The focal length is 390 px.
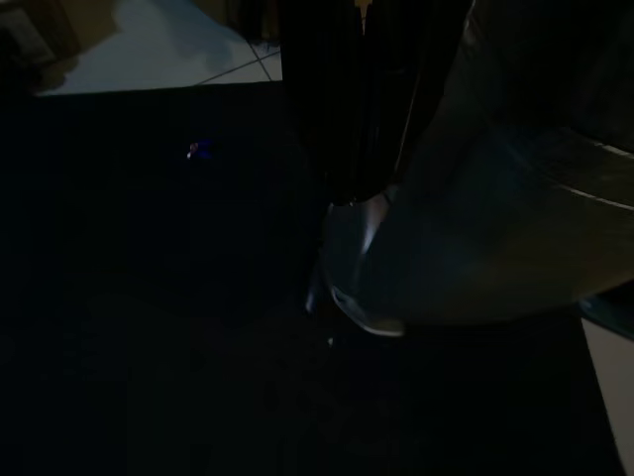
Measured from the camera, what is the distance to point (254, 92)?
2.523 ft

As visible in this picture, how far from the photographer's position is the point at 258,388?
0.55 metres

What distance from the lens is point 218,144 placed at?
72.2 cm

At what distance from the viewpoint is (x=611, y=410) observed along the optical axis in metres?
0.57

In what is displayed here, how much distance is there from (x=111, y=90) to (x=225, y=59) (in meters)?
0.23

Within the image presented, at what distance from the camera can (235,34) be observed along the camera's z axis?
0.80 m

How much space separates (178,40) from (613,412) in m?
1.00

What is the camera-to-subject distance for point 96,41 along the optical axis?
769mm

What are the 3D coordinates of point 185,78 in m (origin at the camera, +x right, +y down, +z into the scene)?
(-0.260, -0.329, 0.769)

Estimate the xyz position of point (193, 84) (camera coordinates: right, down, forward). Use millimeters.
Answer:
(-244, -317, 769)

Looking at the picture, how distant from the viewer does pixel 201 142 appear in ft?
2.39

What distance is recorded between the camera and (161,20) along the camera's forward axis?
797mm

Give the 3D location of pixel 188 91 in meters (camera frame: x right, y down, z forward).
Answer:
(-0.248, -0.295, 0.749)

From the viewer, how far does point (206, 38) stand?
79.6 cm

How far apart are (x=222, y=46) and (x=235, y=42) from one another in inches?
1.10
